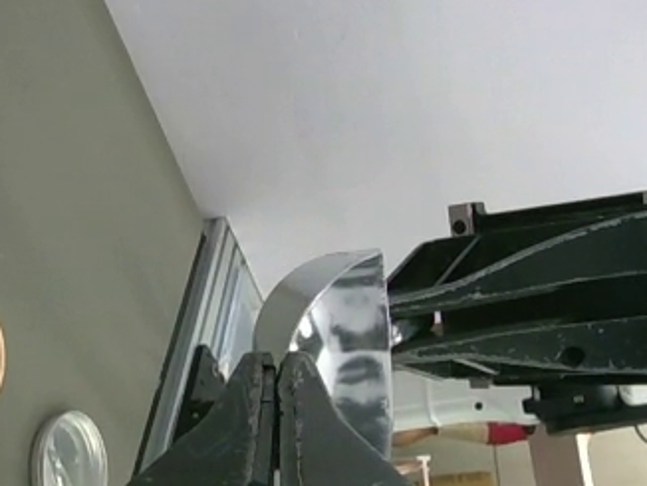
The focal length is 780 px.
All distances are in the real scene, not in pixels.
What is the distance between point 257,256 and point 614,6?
1.707ft

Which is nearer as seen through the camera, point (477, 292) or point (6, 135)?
point (477, 292)

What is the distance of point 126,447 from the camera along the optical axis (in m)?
0.66

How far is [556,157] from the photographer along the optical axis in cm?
91.1

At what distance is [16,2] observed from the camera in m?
0.61

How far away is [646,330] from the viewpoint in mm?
279

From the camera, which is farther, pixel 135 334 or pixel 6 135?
pixel 135 334

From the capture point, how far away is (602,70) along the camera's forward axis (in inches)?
33.01

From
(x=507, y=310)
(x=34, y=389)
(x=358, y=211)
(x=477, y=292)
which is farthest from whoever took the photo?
(x=358, y=211)

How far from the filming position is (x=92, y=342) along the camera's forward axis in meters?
0.64

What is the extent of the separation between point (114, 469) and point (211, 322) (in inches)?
11.26

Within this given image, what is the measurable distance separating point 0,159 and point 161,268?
270mm

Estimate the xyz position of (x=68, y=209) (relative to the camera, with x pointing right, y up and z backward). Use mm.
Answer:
(-213, 28, -635)

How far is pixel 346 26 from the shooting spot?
0.82 meters

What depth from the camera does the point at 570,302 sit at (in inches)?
11.63

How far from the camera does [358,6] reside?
31.95 inches

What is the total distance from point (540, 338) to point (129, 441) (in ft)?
1.59

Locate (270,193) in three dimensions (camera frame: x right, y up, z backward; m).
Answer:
(-0.067, 0.062, -0.975)

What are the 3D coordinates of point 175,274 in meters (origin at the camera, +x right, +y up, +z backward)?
(-0.161, -0.035, -0.834)

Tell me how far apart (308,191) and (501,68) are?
0.27 meters

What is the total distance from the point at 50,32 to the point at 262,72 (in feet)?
0.88

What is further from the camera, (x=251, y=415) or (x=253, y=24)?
(x=253, y=24)

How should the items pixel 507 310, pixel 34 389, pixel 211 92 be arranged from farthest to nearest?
pixel 211 92 → pixel 34 389 → pixel 507 310
